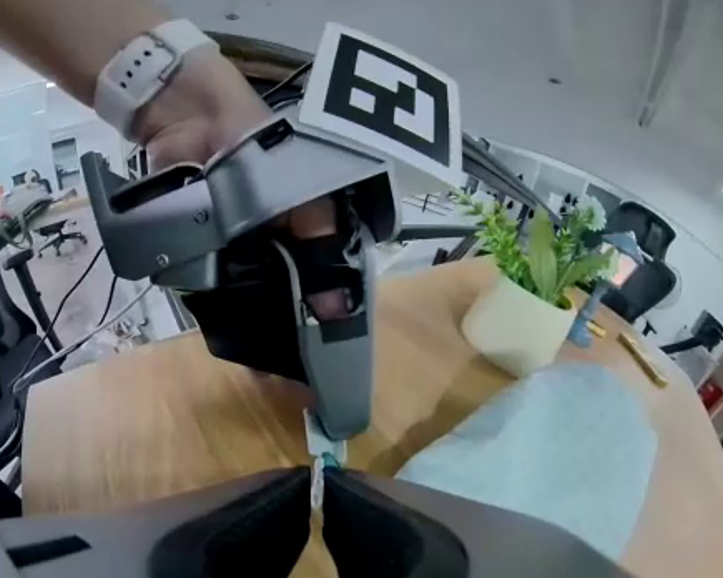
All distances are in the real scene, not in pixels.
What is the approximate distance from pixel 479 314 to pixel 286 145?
235mm

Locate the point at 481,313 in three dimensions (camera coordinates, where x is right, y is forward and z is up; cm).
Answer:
(12.3, 25.2, -2.1)

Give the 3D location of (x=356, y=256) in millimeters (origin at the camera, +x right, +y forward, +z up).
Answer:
(-2, 115, 15)

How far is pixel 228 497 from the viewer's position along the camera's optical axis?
0.044 m

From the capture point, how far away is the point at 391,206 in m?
0.108

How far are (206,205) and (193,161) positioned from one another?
0.034 metres

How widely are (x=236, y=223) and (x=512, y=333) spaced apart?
240 mm

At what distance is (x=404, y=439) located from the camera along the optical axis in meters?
0.140

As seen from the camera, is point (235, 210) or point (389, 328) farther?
point (389, 328)

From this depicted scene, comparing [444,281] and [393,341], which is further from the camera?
[444,281]

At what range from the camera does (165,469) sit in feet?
0.274

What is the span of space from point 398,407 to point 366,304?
3.61 inches

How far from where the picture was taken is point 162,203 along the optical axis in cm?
9.6

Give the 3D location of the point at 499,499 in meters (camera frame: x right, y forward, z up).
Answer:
(0.074, 0.092, -0.098)

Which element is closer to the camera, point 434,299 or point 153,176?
point 153,176

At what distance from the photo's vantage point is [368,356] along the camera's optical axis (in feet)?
0.392

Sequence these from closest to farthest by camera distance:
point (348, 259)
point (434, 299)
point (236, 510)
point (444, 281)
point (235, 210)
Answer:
point (236, 510) → point (235, 210) → point (348, 259) → point (434, 299) → point (444, 281)

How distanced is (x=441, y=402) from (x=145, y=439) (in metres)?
0.204

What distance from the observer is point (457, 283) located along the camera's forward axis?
0.421 m

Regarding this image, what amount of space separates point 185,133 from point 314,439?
0.611 feet

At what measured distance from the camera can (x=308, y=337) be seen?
0.363 feet

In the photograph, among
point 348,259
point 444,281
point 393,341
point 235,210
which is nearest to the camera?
point 235,210

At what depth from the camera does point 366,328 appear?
117mm
